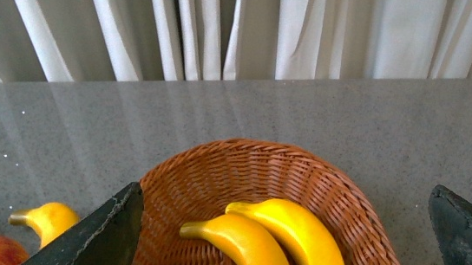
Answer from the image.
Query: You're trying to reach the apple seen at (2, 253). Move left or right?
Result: Left.
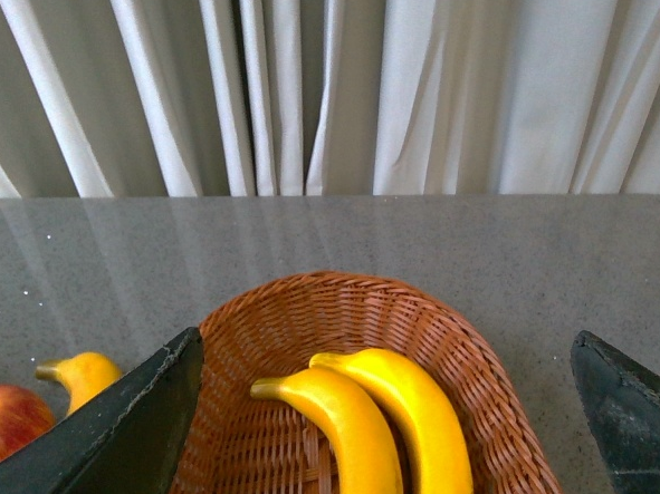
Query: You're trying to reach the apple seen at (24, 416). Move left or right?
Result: Left.
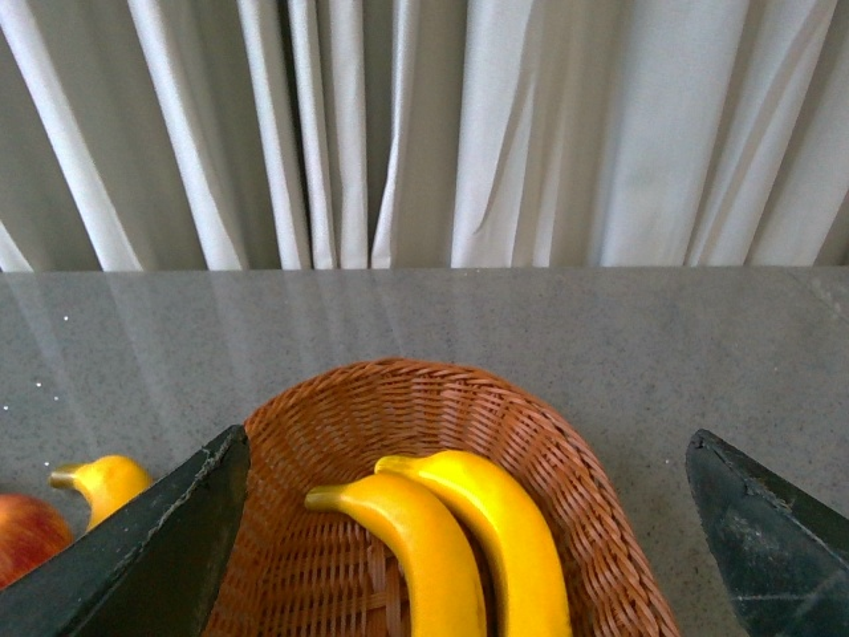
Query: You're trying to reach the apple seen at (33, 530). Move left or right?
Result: Left.
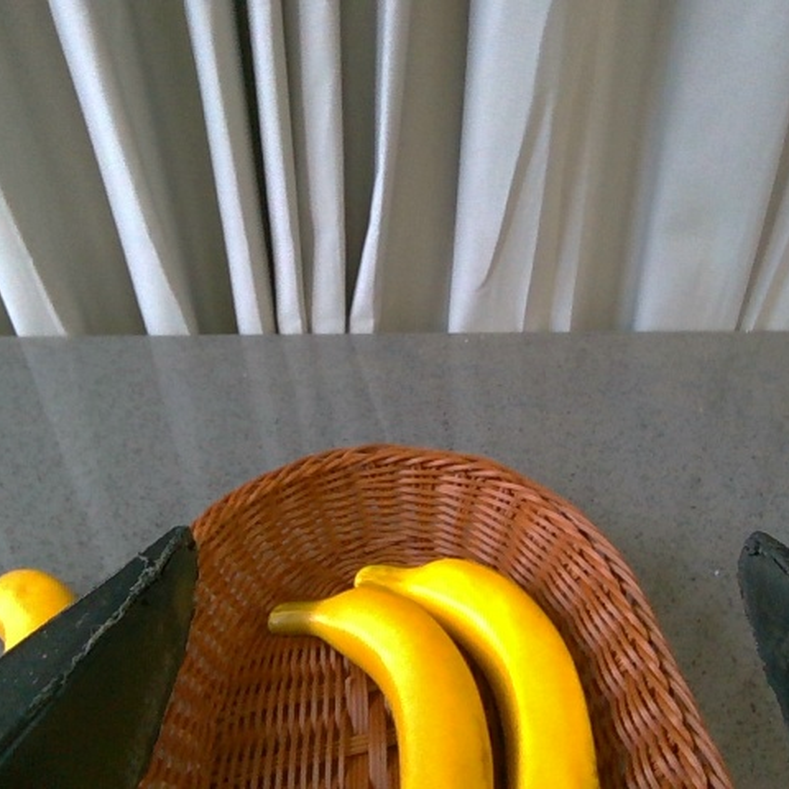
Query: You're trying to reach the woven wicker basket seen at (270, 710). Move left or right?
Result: Left.
